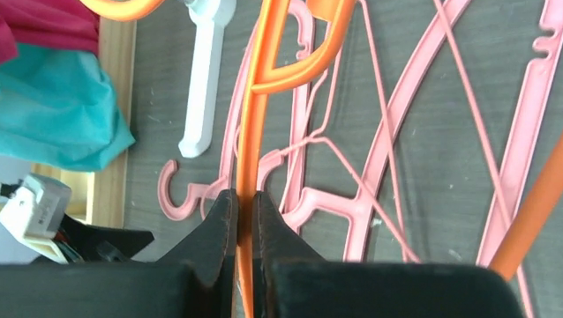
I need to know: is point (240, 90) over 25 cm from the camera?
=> Yes
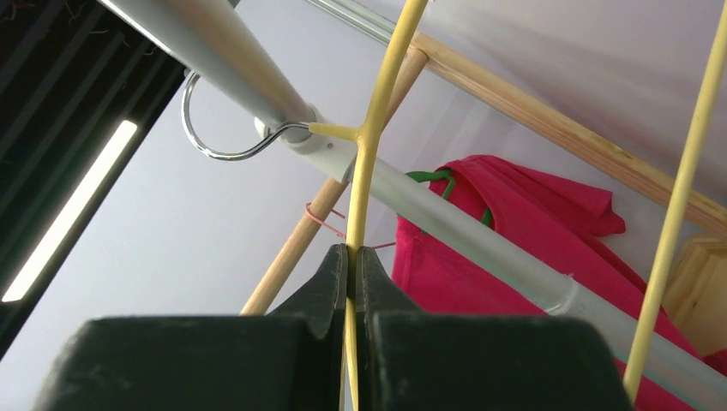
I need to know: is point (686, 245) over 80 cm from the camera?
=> No
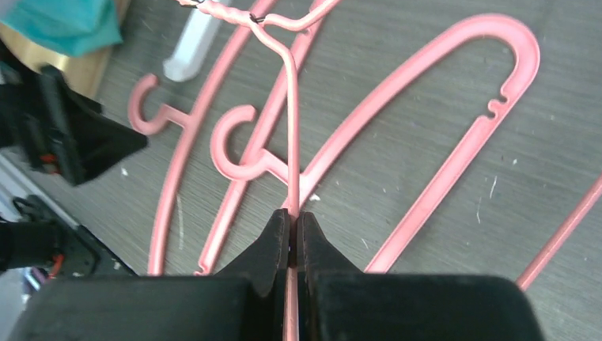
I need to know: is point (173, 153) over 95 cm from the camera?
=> No
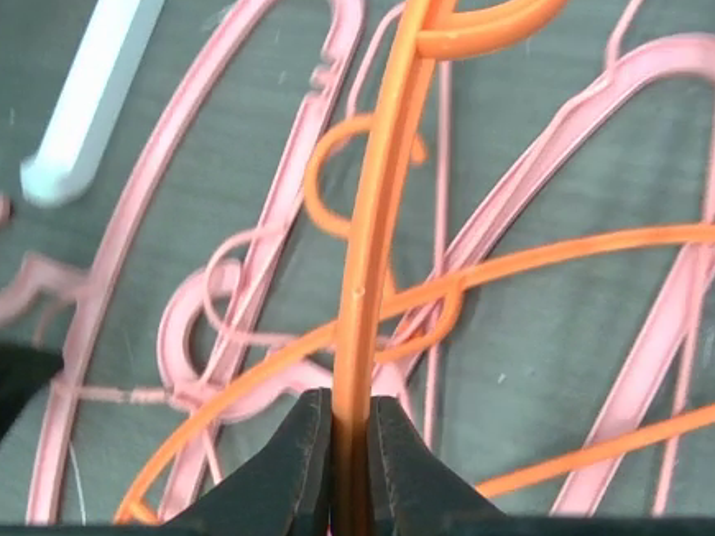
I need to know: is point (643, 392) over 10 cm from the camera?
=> Yes
